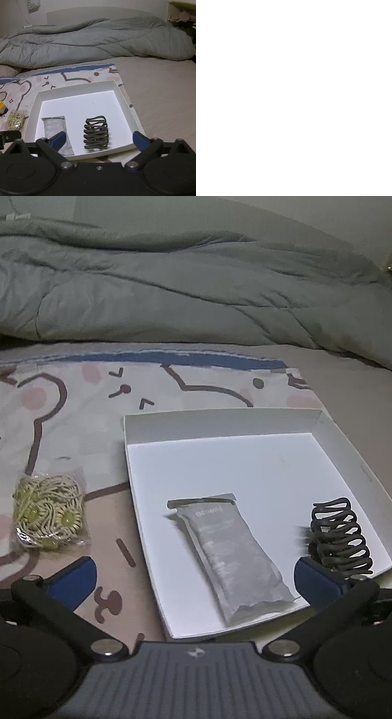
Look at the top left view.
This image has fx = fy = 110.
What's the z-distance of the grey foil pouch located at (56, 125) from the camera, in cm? That's 32.1 centimeters.
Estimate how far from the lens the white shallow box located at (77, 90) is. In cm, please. About 44.0 centimeters.
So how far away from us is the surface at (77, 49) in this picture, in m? Somewhere near 0.684 meters.
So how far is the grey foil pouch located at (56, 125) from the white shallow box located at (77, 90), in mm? 170 millimeters or so.
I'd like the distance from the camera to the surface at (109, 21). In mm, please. Depth: 851 millimeters.
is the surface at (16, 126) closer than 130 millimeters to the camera nope
